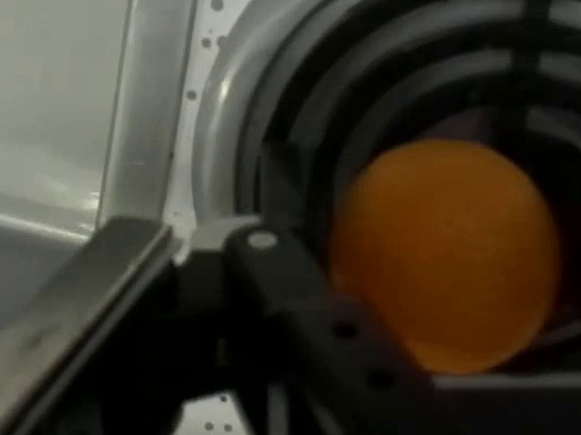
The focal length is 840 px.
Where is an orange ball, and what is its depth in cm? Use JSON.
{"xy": [442, 239], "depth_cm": 13.7}
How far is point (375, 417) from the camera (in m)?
0.081
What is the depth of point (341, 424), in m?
0.081
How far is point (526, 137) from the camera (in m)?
0.161
